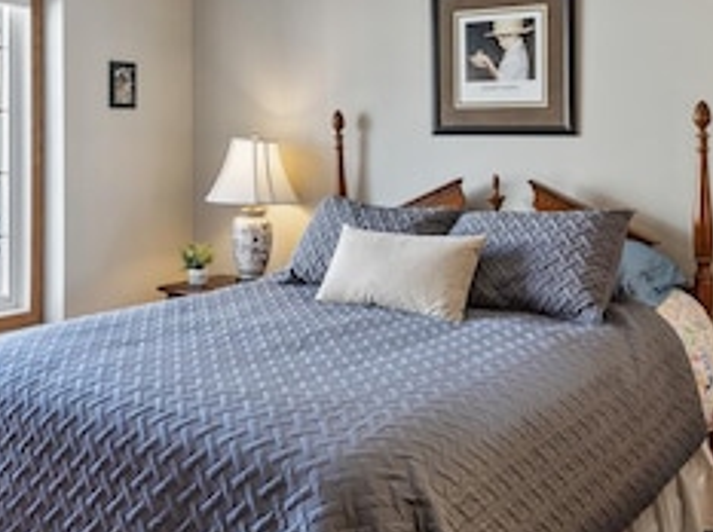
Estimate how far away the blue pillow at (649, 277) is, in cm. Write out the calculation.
Edges: (653, 245), (653, 307)
Actual size: about 22.1 cm
Size in the image = 307 - 245 = 62 px
Focal length: about 880 px
Depth = focal length * actual size / size in the image = 880 * 22.1 / 62 = 313.7 cm
